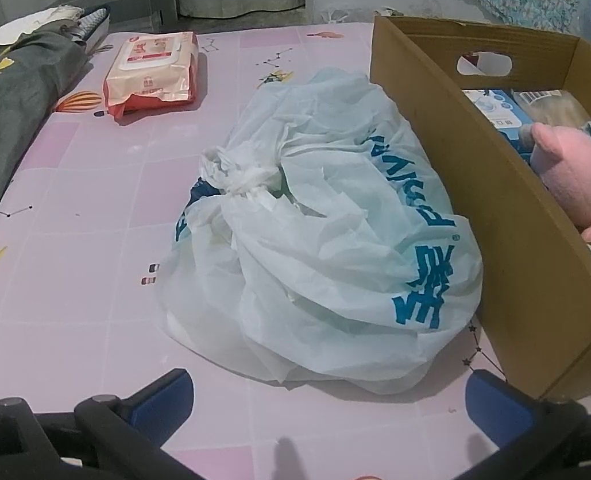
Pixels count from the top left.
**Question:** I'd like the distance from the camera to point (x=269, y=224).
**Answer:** about 22.6 centimeters

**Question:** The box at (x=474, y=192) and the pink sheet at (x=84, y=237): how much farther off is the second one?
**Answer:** about 7.9 centimeters

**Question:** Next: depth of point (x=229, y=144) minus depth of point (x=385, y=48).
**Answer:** about -12.1 centimeters

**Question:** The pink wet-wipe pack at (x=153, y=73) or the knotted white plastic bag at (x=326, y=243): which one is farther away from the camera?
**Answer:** the pink wet-wipe pack

